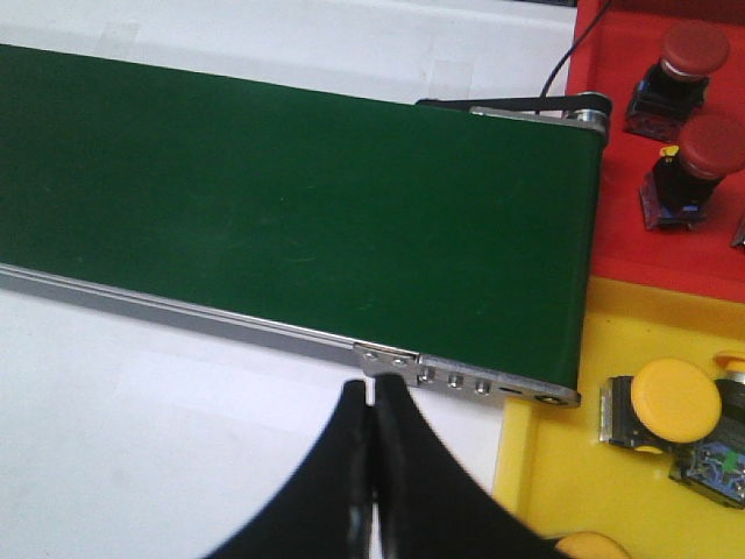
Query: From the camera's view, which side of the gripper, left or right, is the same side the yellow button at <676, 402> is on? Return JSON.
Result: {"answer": "right"}
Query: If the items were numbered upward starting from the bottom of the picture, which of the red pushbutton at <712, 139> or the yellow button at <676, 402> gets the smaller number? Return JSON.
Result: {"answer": "the yellow button"}
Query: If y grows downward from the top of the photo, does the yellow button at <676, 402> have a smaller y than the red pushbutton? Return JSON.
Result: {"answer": "no"}
